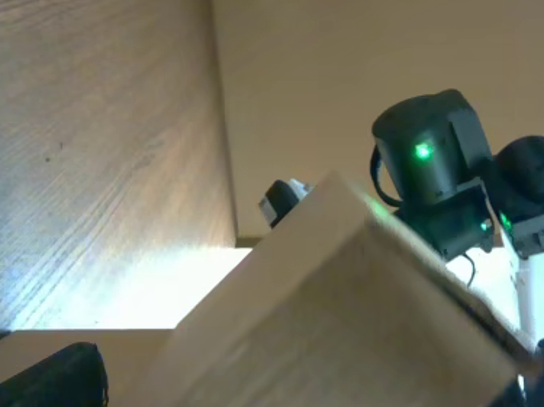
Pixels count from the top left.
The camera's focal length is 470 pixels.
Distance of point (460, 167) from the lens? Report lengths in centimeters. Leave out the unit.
31.8
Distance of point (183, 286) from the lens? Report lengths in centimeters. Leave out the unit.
62.8
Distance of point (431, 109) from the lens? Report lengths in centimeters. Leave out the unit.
31.5
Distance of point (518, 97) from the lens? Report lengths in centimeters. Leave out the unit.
85.2
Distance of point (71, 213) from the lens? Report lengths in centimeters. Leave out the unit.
36.4
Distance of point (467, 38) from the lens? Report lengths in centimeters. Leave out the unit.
81.5
